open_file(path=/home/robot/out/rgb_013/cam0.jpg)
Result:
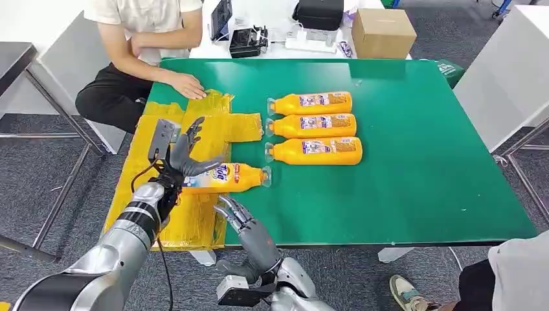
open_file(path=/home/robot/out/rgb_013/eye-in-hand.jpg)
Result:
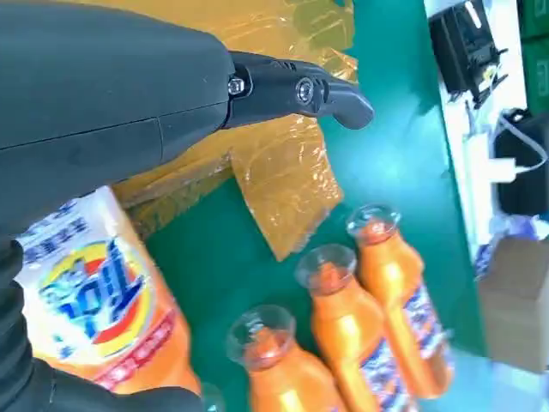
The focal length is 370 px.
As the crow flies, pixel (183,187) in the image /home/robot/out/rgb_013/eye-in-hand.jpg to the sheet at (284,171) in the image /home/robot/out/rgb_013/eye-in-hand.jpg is eleven centimetres.
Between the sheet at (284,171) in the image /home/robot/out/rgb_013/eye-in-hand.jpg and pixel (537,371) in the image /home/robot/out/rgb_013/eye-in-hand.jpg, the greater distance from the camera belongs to pixel (537,371) in the image /home/robot/out/rgb_013/eye-in-hand.jpg.
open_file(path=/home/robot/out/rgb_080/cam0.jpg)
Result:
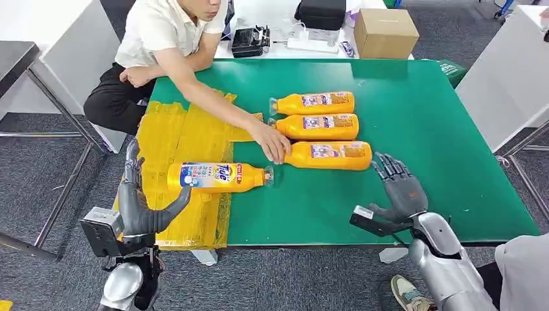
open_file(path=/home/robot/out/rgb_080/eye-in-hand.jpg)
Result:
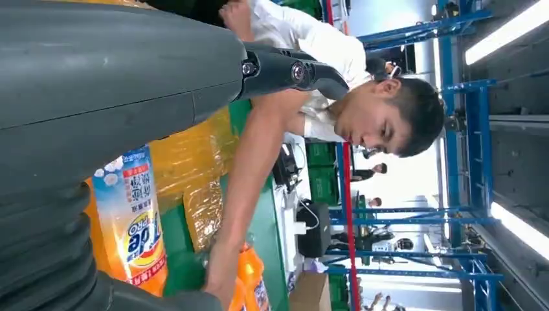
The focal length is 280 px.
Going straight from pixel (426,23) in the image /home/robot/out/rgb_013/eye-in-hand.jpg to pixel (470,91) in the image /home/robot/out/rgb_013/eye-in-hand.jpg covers thirteen centimetres.
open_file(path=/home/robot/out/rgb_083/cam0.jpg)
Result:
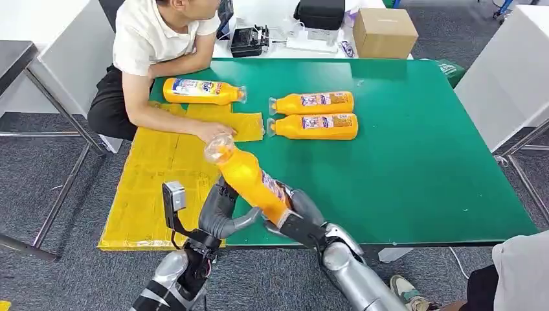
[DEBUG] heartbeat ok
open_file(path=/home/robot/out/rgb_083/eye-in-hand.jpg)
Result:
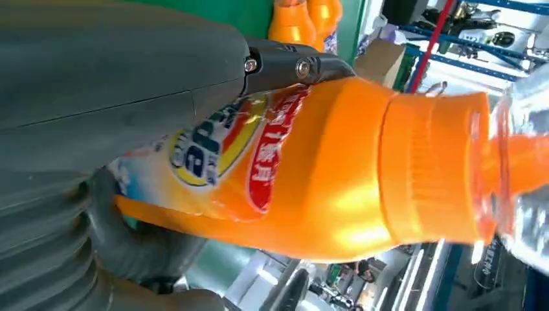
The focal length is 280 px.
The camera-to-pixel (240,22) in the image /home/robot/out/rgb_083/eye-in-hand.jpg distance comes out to thirty-eight centimetres.
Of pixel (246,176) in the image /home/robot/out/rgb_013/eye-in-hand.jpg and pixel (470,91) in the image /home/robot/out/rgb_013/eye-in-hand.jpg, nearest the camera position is pixel (246,176) in the image /home/robot/out/rgb_013/eye-in-hand.jpg.
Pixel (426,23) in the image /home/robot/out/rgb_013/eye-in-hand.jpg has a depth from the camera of fifty-three centimetres.
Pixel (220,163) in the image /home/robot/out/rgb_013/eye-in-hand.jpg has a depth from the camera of thirty-one centimetres.
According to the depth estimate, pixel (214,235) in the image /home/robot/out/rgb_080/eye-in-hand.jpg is fifty-six centimetres from the camera.
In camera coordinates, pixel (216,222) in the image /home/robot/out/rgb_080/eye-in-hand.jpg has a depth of fifty-seven centimetres.
